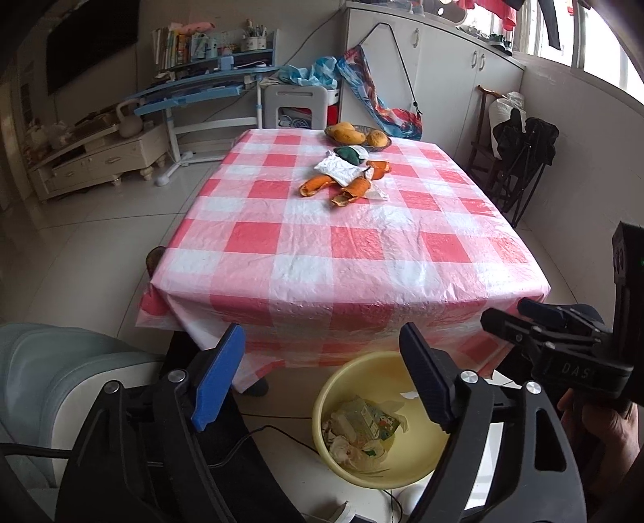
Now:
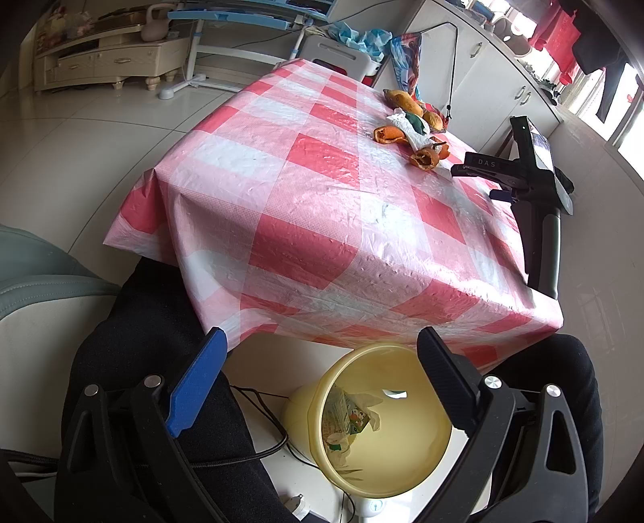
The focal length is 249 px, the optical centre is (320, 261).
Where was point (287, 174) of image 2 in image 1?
[223, 263]
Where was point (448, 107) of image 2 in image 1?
[414, 104]
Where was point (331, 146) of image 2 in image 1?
[259, 223]
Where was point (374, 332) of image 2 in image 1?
[350, 346]
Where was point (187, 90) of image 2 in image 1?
[181, 171]
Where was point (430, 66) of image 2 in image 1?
[381, 72]
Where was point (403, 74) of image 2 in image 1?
[360, 91]
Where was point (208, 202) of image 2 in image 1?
[182, 295]
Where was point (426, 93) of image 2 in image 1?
[389, 99]
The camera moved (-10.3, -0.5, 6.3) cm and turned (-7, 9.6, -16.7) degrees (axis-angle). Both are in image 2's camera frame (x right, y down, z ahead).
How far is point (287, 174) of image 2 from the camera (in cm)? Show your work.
Match in image 1: (223, 263)
Lens distortion: small
Corrected for the turn = (223, 263) rotated by (7, -9.6, 16.7) degrees = (178, 194)
Disparity in x = 178 − 287 = -109 px
Pixels from centre = 178 − 320 = -142 px
Depth = (focal length × move right − pixels from centre × move ahead) / disparity = (249 × (-10.3) − (-142) × 6.3) / (-109) = (-2564.7 − (-894.6)) / (-109) = -1670.1 / (-109) = 15.3 cm
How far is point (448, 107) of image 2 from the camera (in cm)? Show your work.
Match in image 1: (414, 104)
Lens distortion: too large to triangulate
Depth ≈ 102.0 cm
